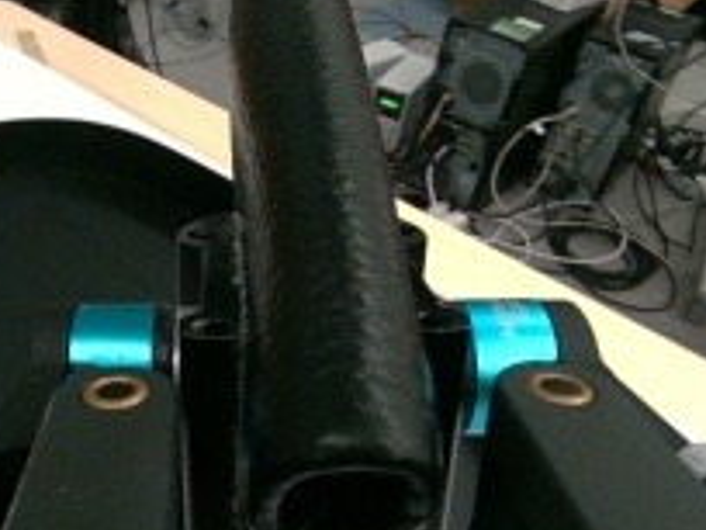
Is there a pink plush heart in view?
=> no
What's the camera's distance to the slim black leather-look case? [cm] Roughly is fine.
=> The depth of the slim black leather-look case is 8 cm.
From the camera, how far is point (382, 105)? [cm] Roughly is fine.
=> The range from the camera to point (382, 105) is 165 cm.
